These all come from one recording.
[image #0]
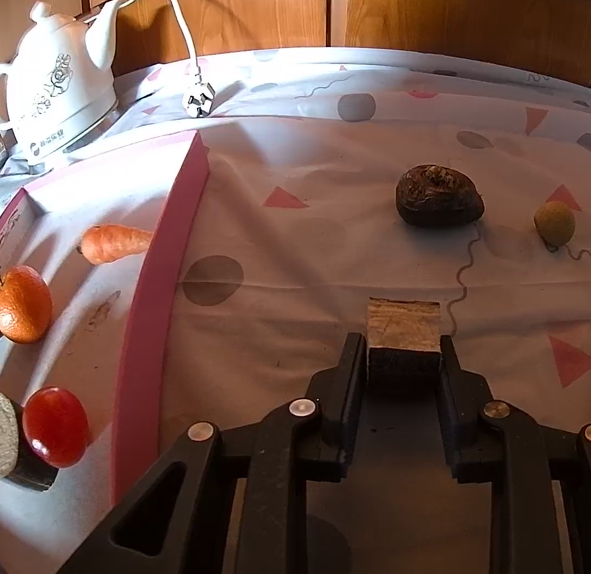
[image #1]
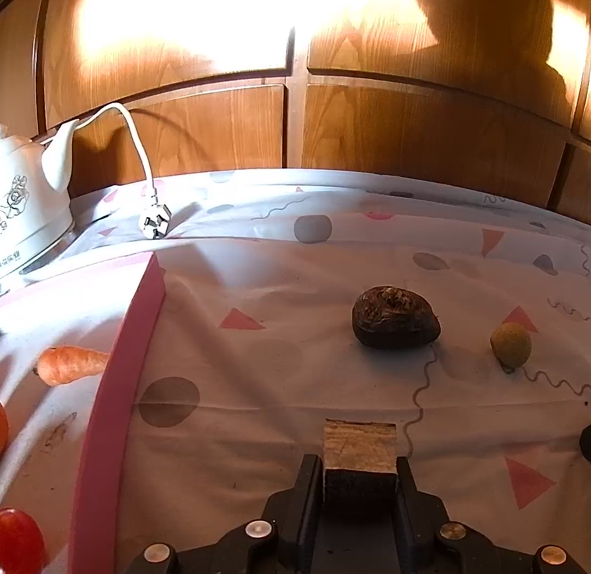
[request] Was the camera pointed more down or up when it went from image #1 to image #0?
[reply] Down
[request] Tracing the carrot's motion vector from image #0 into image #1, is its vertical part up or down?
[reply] Down
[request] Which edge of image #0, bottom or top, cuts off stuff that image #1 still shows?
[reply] Top
